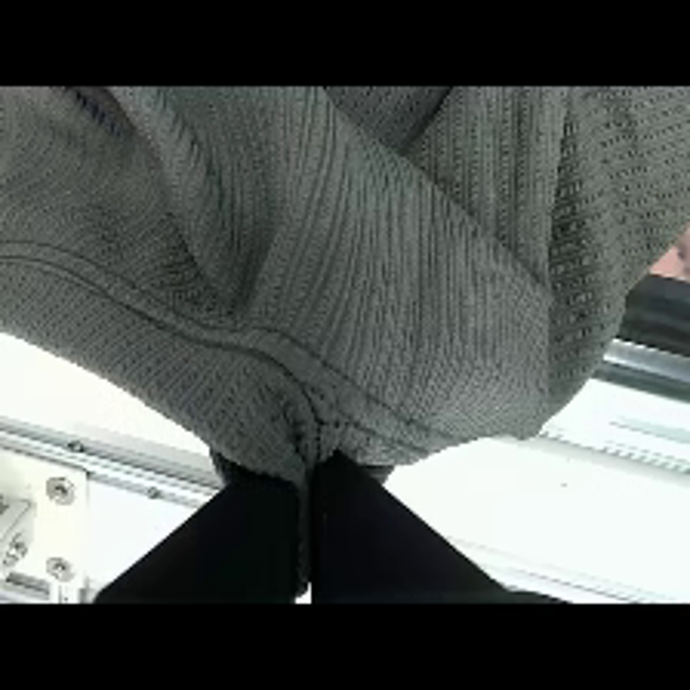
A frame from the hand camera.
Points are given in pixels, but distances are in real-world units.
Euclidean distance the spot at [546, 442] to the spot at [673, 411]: 62 mm.
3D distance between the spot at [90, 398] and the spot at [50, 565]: 148 mm.
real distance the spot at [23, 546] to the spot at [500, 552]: 308 mm.
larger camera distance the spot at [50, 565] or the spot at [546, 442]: The spot at [50, 565].
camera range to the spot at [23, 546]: 471 mm.
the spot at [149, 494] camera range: 453 mm.
